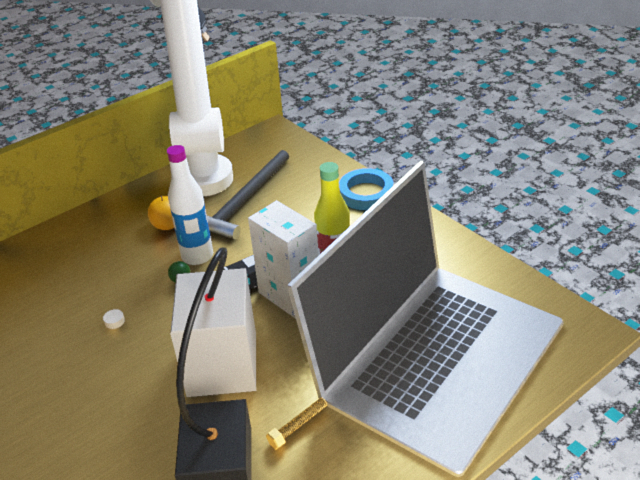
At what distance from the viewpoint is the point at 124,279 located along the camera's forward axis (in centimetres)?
141.7

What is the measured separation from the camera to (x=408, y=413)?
1.136m

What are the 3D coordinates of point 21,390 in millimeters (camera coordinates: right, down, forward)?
(-468, 236, 1228)

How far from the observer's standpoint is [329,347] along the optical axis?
1152 millimetres

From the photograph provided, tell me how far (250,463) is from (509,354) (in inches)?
16.97

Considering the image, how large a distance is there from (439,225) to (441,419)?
46.2 cm

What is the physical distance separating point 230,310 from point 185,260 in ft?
1.093

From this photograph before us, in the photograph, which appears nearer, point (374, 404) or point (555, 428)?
point (374, 404)

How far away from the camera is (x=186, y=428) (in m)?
1.064

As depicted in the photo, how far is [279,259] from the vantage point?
1254 millimetres

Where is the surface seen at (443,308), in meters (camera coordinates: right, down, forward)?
(0.204, 0.113, 1.296)

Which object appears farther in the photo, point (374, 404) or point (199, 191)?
point (199, 191)

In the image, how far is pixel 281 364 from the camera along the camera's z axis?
1.239 metres

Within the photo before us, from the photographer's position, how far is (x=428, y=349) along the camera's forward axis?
4.031 feet

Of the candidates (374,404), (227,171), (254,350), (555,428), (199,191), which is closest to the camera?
(374,404)

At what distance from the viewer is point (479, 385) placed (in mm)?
1169

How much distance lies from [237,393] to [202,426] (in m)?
0.139

